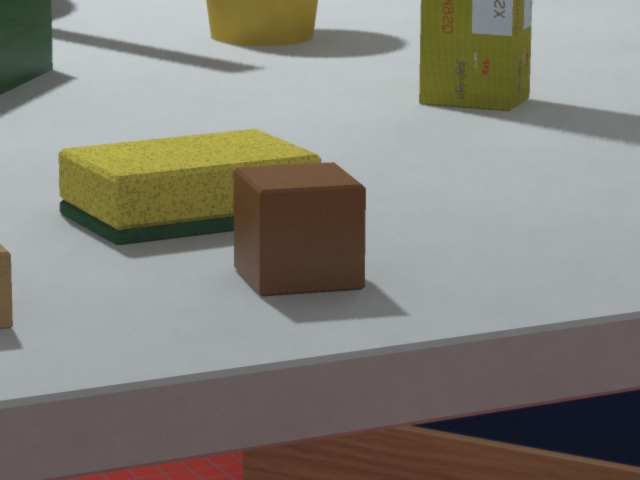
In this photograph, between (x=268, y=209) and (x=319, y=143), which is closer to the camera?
(x=268, y=209)

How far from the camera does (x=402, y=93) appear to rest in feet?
4.225

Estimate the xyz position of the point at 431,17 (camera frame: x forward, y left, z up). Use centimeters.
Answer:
(124.6, -5.6, 11.2)

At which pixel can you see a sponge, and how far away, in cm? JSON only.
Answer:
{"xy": [164, 183], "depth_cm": 98.4}

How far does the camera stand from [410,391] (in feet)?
2.811

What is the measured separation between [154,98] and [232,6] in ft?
0.536

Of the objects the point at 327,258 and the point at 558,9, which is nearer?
the point at 327,258

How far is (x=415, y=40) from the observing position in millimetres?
1443

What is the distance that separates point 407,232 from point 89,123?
25.9 centimetres

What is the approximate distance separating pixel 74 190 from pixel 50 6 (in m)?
0.345

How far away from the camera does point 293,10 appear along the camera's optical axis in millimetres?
1421

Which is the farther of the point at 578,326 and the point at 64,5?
the point at 64,5

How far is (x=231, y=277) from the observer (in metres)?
0.936

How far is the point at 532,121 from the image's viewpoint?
1.220m

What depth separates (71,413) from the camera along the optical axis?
31.52 inches

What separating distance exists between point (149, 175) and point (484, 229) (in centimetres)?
14.0

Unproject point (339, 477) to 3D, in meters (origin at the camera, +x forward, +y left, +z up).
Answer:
(2.489, -0.020, -0.239)

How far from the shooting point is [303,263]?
91.0 centimetres
